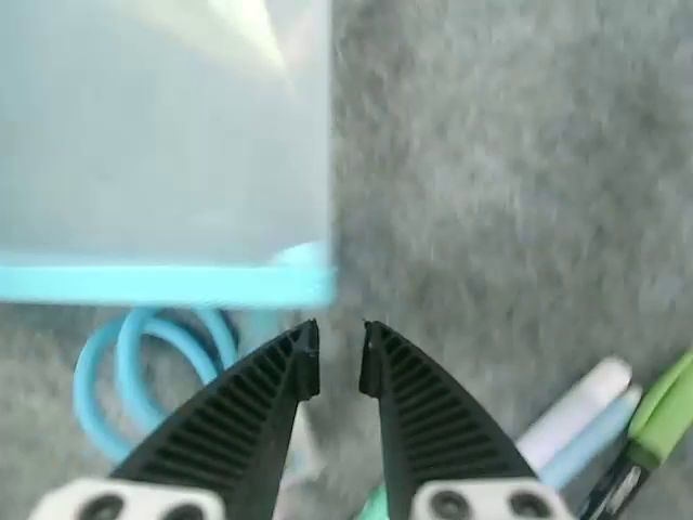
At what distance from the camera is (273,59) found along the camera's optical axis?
17.7 cm

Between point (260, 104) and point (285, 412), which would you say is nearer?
point (285, 412)

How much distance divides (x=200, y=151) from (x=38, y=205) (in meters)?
0.061

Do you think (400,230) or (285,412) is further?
(400,230)

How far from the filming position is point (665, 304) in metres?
0.187

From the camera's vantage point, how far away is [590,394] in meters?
0.180

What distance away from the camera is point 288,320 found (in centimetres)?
17.6

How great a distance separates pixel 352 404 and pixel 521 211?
0.096 metres

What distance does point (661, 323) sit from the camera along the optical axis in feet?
0.613

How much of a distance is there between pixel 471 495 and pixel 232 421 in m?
0.046

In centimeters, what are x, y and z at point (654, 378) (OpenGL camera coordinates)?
(11.3, -4.5, -18.6)

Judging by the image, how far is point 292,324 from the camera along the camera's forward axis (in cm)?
17.7

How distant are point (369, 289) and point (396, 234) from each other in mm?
23

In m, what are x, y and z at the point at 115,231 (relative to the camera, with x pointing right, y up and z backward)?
(-0.087, 0.011, -0.178)

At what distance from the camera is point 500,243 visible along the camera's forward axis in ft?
0.601

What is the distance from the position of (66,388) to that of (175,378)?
4.0cm

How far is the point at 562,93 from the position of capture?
182mm

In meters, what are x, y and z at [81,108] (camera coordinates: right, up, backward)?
(-0.099, 0.054, -0.176)

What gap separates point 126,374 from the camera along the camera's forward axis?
0.163m

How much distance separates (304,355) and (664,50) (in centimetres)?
17.4

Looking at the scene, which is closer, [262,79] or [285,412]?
[285,412]
